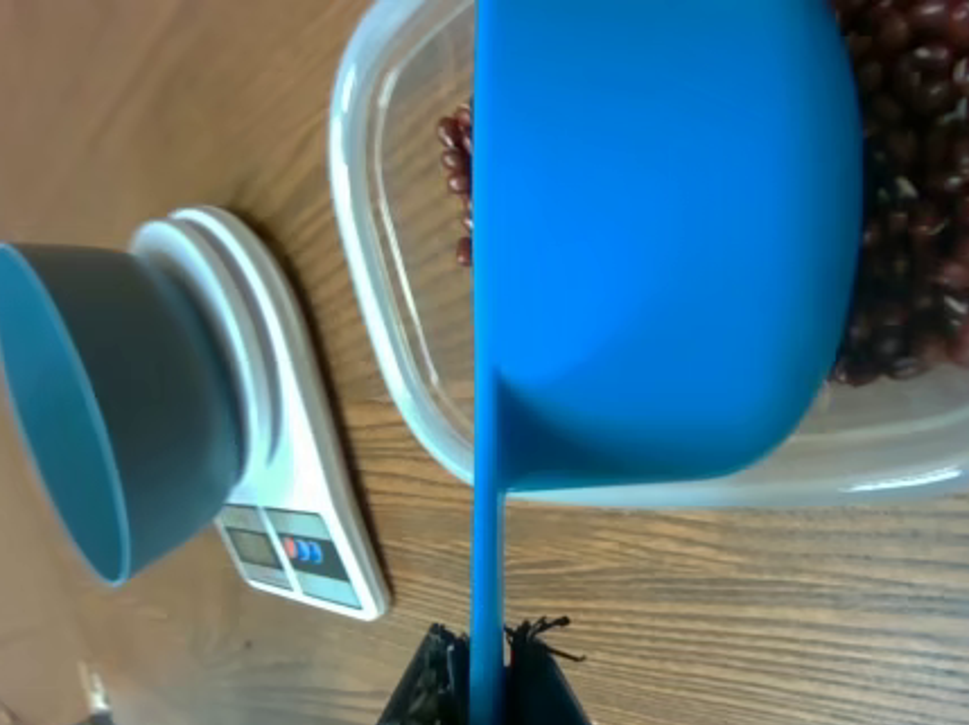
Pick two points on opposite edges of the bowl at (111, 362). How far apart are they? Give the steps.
True size ~ 13.8 cm
Edges: (58, 247), (184, 540)
Size in the image = sqrt((184 - 58)**2 + (540 - 247)**2) = 319 px
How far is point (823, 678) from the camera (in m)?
0.209
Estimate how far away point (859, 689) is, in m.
0.202
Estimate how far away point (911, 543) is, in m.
0.181
